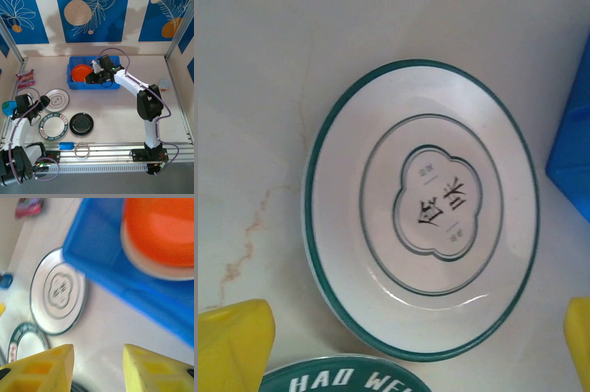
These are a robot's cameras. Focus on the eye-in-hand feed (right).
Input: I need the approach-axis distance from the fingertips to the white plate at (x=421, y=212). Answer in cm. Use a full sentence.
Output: The approach-axis offset between the TCP and the white plate at (x=421, y=212) is 10.6 centimeters.
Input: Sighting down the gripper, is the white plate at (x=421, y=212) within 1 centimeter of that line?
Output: No.
